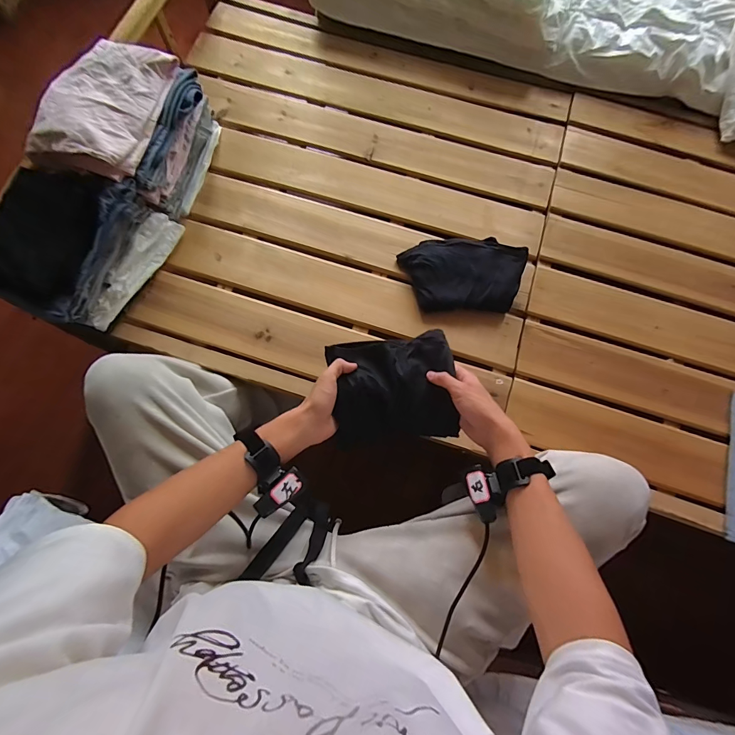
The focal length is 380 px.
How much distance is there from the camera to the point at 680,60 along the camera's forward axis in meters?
1.017

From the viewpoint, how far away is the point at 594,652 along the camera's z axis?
1.106ft

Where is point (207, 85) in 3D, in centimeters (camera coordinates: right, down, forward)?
(-44.5, -78.2, 104.2)

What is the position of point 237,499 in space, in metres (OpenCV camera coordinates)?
(-0.165, 0.168, 0.479)

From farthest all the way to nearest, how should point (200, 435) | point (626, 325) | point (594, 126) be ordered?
1. point (594, 126)
2. point (626, 325)
3. point (200, 435)

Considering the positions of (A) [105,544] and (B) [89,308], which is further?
(B) [89,308]

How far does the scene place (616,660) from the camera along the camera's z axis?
0.332m

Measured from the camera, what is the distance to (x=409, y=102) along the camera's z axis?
3.450 ft

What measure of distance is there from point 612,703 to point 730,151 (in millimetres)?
1389

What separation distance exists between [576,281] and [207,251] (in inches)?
32.74

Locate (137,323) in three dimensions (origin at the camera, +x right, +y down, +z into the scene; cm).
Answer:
(-49.0, -9.4, 80.0)

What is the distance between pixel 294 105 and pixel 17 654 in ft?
3.889

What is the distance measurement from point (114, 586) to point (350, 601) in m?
0.288

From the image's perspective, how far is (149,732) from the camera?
0.182 meters

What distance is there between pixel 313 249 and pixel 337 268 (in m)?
0.104

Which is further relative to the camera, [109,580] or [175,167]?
[175,167]

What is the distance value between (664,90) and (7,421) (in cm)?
244.6

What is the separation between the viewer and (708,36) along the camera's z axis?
104.8 cm

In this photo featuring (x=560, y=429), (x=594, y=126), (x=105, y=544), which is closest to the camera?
(x=105, y=544)

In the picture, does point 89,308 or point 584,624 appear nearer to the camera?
point 584,624

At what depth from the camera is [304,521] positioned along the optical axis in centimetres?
60.3

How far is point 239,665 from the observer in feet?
0.876

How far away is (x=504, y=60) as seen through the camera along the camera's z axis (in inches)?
42.79
